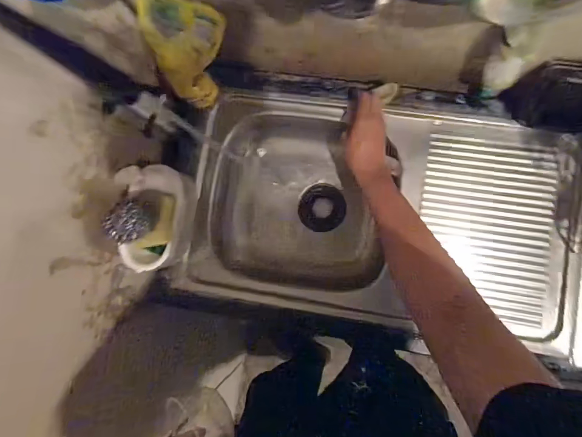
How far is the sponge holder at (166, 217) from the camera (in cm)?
64.8
